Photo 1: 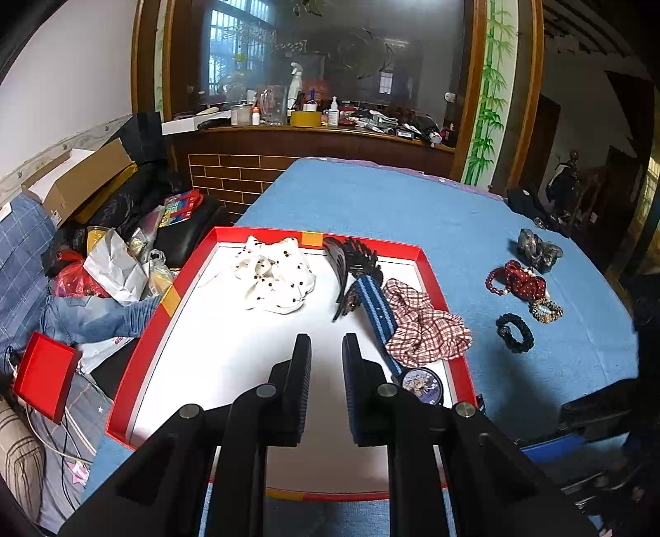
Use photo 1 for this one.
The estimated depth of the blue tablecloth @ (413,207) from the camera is 472 millimetres.
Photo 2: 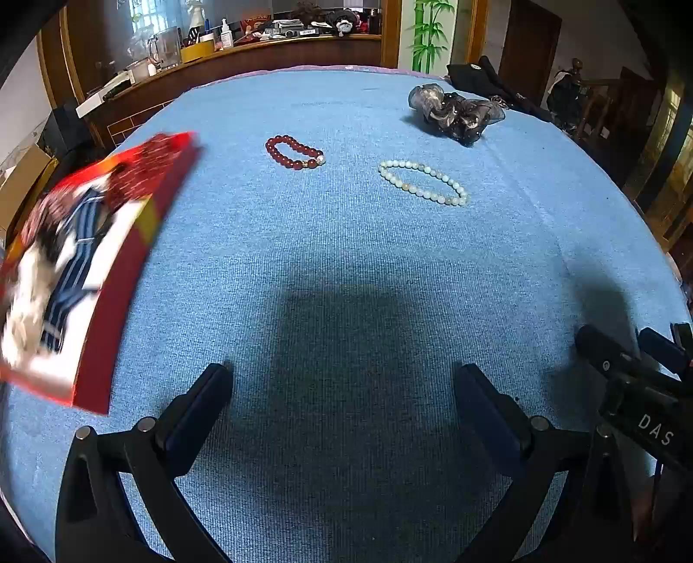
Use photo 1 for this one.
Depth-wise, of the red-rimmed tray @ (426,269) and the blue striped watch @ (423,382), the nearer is the blue striped watch.
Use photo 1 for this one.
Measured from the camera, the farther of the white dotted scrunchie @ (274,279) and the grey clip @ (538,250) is the grey clip.
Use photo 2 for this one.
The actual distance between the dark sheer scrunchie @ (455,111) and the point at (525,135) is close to 188 millimetres.
